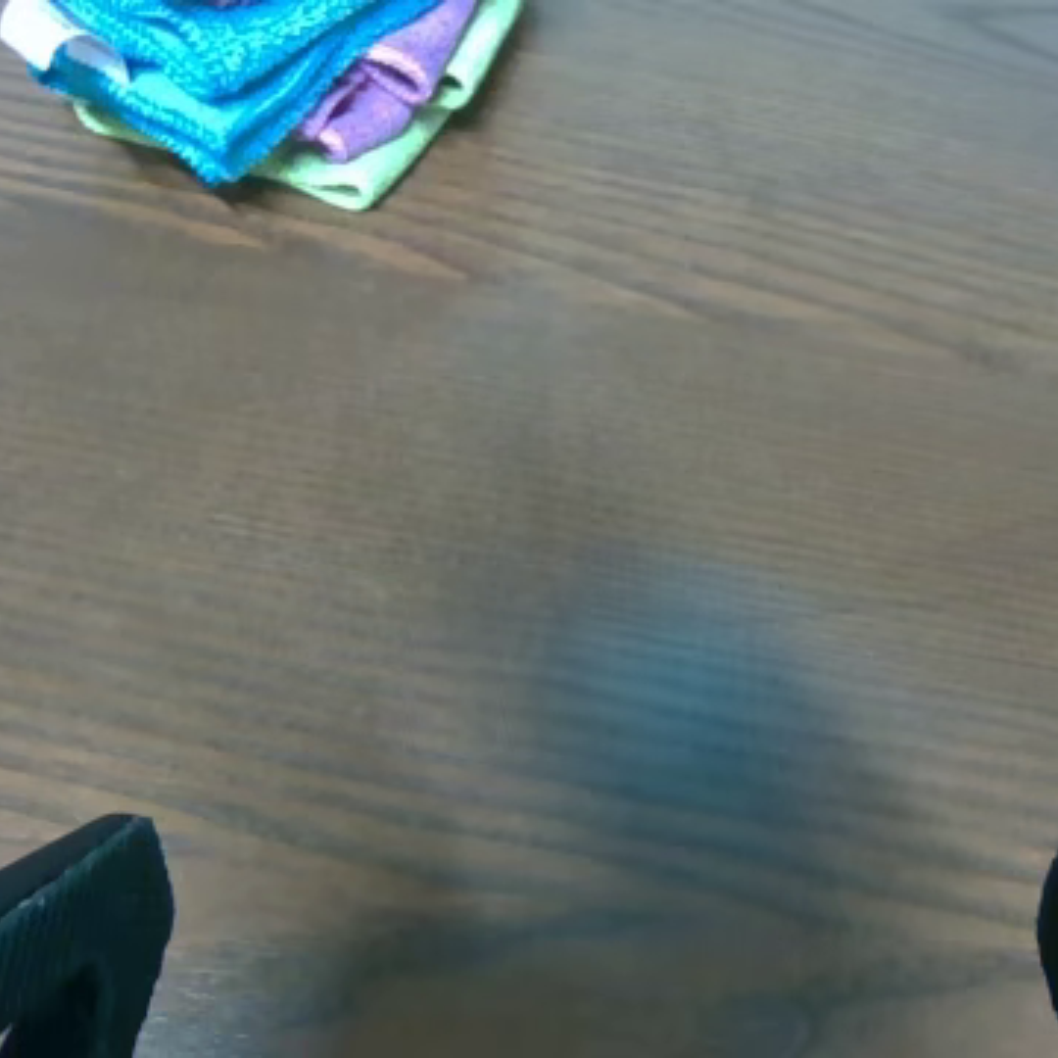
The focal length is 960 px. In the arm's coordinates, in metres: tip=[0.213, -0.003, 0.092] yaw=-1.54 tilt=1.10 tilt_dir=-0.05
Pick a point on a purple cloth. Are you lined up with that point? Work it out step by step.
Purple cloth: pixel (360, 119)
Spot straight below the gripper: (506, 1036)
Gap right in the picture ≈ -0.062 m
Gap up in the picture ≈ 0.247 m
Picture right, in the arm's axes = (cos(yaw), sin(yaw)) = (cos(-1.54), sin(-1.54)) = (0.031, -1.000)
Picture up, in the arm's axes = (-sin(yaw), cos(yaw)) = (1.000, 0.031)
Move = gap right × picture right + gap up × picture up = -0.062 × (0.031, -1.000) + 0.247 × (1.000, 0.031) = (0.245, 0.070) m
Target = tip + move = (0.213, -0.003) + (0.245, 0.070) = (0.458, 0.067) m
Length of the move = √(0.245² + 0.070²) = 0.255 m
Lined up (within 0.02 m)? 0.255 ≥ 0.02, so no
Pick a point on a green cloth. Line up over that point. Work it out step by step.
Green cloth: pixel (351, 186)
Spot straight below the gripper: (506, 1036)
Gap right in the picture ≈ -0.064 m
Gap up in the picture ≈ 0.234 m
Picture right, in the arm's axes = (cos(yaw), sin(yaw)) = (cos(-1.54), sin(-1.54)) = (0.031, -1.000)
Picture up, in the arm's axes = (-sin(yaw), cos(yaw)) = (1.000, 0.031)
Move = gap right × picture right + gap up × picture up = -0.064 × (0.031, -1.000) + 0.234 × (1.000, 0.031) = (0.232, 0.071) m
Target = tip + move = (0.213, -0.003) + (0.232, 0.071) = (0.445, 0.068) m
Length of the move = √(0.232² + 0.071²) = 0.243 m
Lined up before moving (within 0.02 m)? 0.243 ≥ 0.02, so no
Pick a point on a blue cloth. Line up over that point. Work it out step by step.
Blue cloth: pixel (221, 133)
Spot straight below the gripper: (506, 1036)
Gap right in the picture ≈ -0.095 m
Gap up in the picture ≈ 0.212 m
Picture right, in the arm's axes = (cos(yaw), sin(yaw)) = (cos(-1.54), sin(-1.54)) = (0.031, -1.000)
Picture up, in the arm's axes = (-sin(yaw), cos(yaw)) = (1.000, 0.031)
Move = gap right × picture right + gap up × picture up = -0.095 × (0.031, -1.000) + 0.212 × (1.000, 0.031) = (0.209, 0.102) m
Target = tip + move = (0.213, -0.003) + (0.209, 0.102) = (0.422, 0.099) m
Length of the move = √(0.209² + 0.102²) = 0.233 m
Lined up before moving (within 0.02 m)? 0.233 ≥ 0.02, so no
